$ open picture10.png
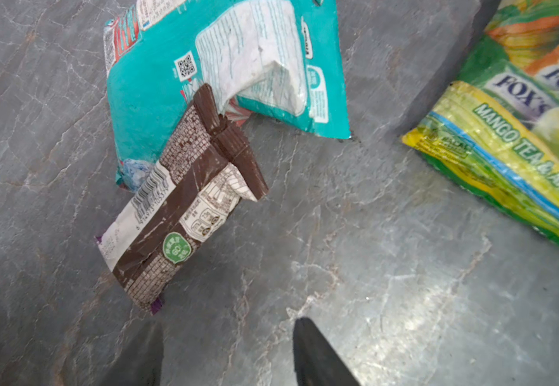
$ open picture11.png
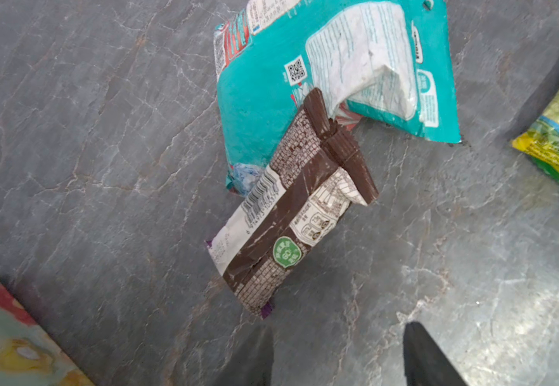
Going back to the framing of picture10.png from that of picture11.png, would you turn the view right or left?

right

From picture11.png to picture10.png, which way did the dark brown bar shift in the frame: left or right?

left

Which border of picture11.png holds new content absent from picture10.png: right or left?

left

